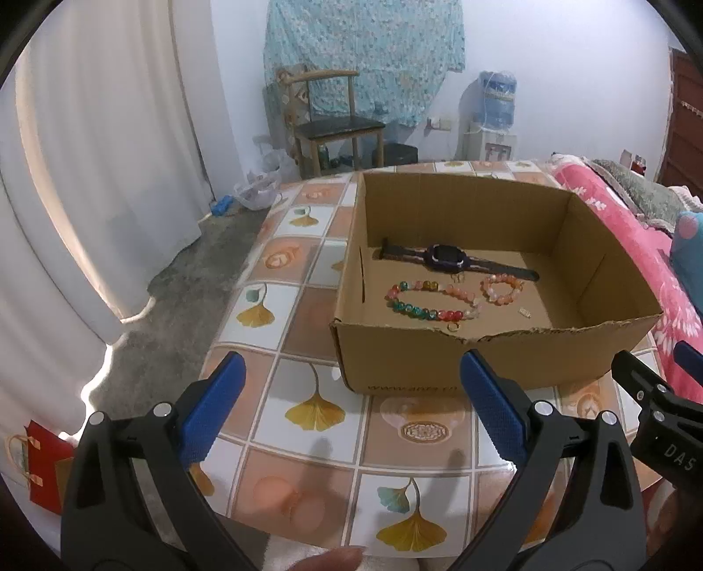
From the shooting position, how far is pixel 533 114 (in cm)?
130.3

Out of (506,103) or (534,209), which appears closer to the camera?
(534,209)

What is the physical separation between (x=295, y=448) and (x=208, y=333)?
848 millimetres

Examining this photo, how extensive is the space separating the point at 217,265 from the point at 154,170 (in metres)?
0.609

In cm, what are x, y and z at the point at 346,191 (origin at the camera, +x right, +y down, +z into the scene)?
(-1.6, -17.5, 51.6)

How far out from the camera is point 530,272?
312mm

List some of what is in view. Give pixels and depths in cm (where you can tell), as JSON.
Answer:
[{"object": "table", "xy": [307, 413], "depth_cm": 21.8}, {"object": "small pink bracelet", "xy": [503, 288]}, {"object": "cardboard box", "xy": [418, 356], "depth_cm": 16.4}, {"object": "small gold ring", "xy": [453, 326]}, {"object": "dark watch", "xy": [447, 259], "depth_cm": 32.3}]

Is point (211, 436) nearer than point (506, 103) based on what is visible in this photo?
Yes

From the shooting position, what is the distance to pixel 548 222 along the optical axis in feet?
0.993

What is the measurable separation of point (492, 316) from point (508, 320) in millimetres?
20

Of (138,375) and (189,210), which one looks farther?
(189,210)

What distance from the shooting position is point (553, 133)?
134.9 centimetres

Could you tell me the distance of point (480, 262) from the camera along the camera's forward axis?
32.8 cm

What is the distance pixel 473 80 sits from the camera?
129.6 cm

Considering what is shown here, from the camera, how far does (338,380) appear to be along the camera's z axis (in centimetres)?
24.2

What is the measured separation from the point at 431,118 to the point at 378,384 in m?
1.871

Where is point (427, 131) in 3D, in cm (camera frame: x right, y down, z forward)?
(50.5, -103.1, 163.2)

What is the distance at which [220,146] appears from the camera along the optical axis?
4.304ft
